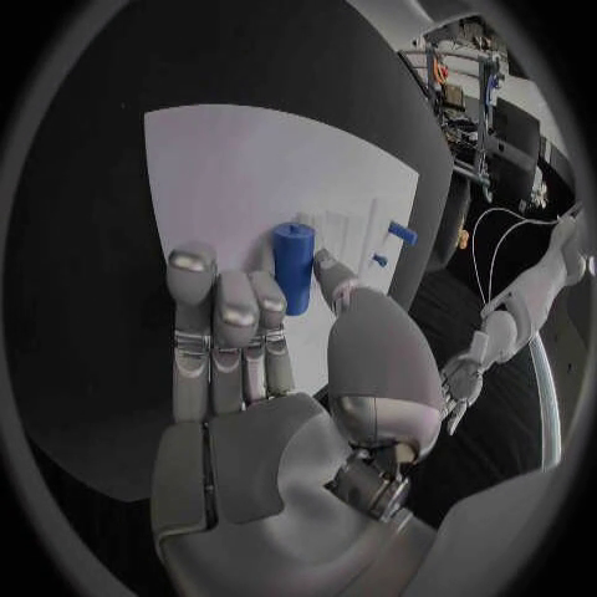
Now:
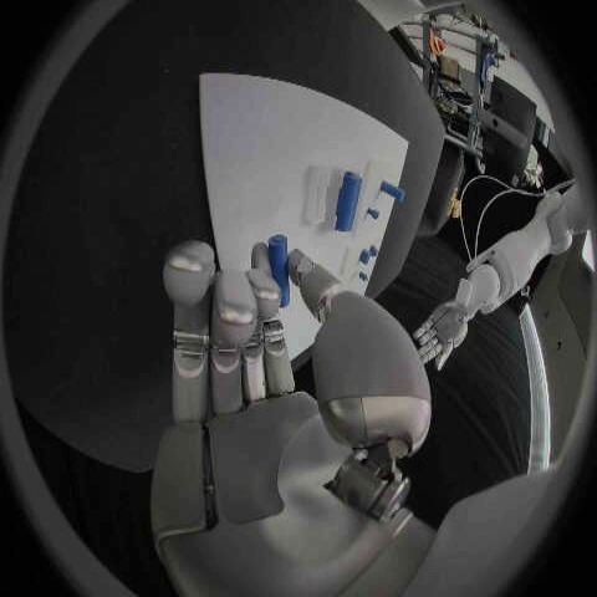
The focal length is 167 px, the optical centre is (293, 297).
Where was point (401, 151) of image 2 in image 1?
[410, 185]
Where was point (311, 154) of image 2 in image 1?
[303, 194]
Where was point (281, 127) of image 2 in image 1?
[262, 162]
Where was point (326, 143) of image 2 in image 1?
[322, 180]
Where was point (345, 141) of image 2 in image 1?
[346, 176]
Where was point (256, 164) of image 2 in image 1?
[230, 210]
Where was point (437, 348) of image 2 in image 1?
[449, 406]
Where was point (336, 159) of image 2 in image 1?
[335, 199]
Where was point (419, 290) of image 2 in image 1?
[428, 327]
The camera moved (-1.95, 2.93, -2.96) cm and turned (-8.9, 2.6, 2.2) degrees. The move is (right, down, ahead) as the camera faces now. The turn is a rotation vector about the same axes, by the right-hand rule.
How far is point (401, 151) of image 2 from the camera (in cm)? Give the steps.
Match in image 1: (410, 185)
Lens distortion: too large to triangulate
Depth by eye ≈ 24.0 cm
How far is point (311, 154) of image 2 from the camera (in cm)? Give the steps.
Match in image 1: (303, 194)
Lens distortion: too large to triangulate
Depth by eye ≈ 15.1 cm
